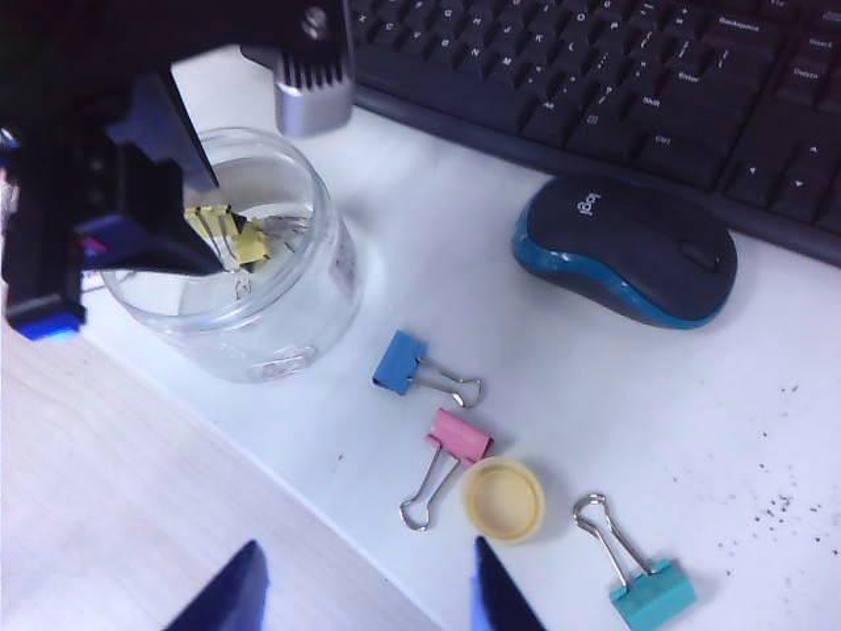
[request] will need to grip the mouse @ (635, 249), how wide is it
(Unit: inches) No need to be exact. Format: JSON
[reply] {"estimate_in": 2}
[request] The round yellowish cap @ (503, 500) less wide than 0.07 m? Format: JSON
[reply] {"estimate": true}
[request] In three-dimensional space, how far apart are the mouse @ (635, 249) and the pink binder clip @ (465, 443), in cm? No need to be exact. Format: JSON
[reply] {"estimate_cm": 11}
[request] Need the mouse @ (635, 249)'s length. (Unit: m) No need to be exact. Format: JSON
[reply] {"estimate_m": 0.09}
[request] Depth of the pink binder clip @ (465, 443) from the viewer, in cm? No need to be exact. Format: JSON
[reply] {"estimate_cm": 25}
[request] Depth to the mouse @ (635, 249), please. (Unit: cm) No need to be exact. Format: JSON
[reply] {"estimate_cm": 25}
